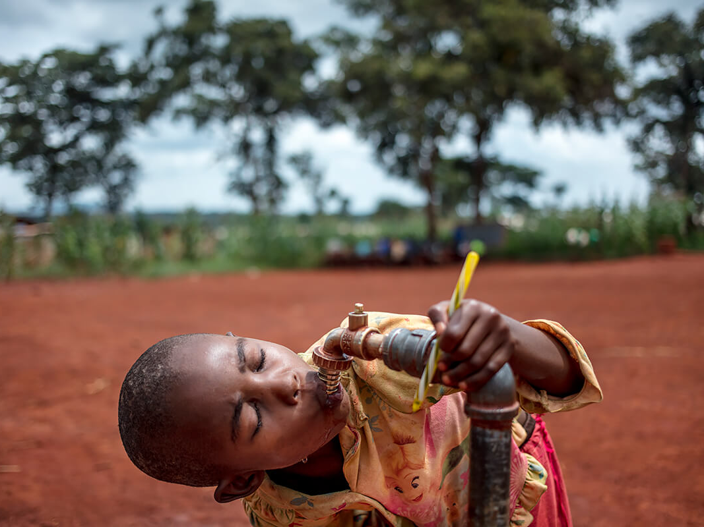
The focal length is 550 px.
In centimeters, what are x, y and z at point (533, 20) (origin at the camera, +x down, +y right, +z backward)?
(-567, 422, -1286)

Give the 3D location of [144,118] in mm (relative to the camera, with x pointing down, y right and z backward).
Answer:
(-1777, -2541, -6652)

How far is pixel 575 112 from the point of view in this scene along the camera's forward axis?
12.3 meters

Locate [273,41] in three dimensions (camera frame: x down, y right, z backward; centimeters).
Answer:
(-770, -273, -1899)

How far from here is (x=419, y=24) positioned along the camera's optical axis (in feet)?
47.2

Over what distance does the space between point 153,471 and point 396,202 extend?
3389cm

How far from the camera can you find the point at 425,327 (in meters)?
1.30

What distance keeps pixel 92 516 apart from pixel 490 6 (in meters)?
14.1

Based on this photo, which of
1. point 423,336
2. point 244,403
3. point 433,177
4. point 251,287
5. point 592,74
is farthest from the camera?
point 433,177

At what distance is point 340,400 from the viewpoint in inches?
45.7

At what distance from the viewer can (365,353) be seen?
96cm

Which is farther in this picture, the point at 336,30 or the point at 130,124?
the point at 336,30

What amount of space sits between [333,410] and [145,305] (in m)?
7.02

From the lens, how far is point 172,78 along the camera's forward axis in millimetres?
18090

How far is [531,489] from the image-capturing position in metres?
1.34

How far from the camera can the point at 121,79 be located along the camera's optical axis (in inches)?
155

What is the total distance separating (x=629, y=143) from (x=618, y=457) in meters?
1.51

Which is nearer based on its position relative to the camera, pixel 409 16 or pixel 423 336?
pixel 423 336

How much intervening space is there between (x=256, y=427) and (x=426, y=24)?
14.9 meters

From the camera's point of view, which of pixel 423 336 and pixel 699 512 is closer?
pixel 423 336

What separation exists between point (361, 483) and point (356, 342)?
451 millimetres

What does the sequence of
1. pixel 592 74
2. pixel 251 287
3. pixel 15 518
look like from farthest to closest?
pixel 592 74 → pixel 251 287 → pixel 15 518

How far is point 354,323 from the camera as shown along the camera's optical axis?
3.26 feet
